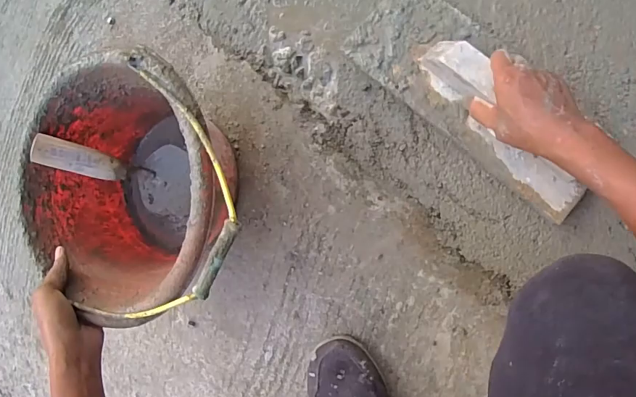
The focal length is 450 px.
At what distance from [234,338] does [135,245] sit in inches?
7.47

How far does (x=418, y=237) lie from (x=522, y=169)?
0.497ft

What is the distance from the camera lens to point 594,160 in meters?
0.345

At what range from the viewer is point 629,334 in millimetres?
215

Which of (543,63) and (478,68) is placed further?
(543,63)

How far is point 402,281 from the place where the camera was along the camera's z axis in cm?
53.9

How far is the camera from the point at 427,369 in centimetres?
53.8

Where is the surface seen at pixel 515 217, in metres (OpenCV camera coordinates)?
(0.239, 0.021, 0.503)

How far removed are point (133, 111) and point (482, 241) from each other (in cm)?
48.4

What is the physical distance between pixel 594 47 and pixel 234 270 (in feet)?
1.826

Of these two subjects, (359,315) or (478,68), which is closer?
(478,68)

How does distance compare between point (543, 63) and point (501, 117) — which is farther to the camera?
point (543, 63)

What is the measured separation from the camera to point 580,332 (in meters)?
0.227

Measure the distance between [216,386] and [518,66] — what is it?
58.3 centimetres

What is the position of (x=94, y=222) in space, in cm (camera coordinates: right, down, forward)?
(-30.8, 2.2, 55.1)

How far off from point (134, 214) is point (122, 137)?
0.374 ft

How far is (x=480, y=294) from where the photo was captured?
51.7cm

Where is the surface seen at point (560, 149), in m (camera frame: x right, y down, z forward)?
(0.219, -0.051, 0.366)

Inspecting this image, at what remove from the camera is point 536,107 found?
38.4 cm

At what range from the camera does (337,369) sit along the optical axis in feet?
1.724

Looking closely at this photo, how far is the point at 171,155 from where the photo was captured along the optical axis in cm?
55.3
